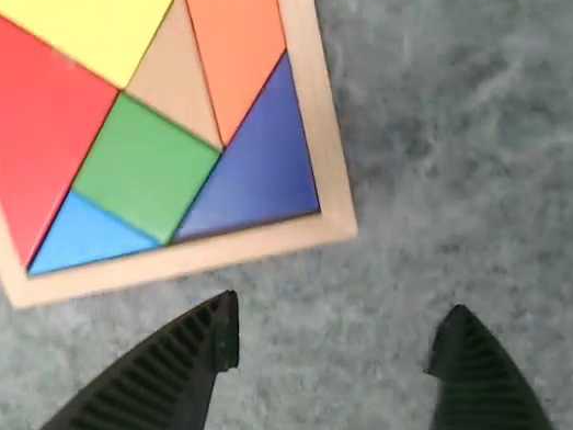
Query: Figure out the depth difference between pixel column 96, row 361 and the closer orange parallelogram @ column 237, row 41
(in centimetres)
Result: 2.9 cm.
Query: How much is the distance from the green square @ column 144, row 167 to the small plain-wood triangle @ column 175, row 80? (in centimetres)
Result: 3.1 cm.
Query: If I'm looking through this camera, how far away is the large red triangle @ column 9, row 108? (in centimetres)
Result: 16.5 cm.
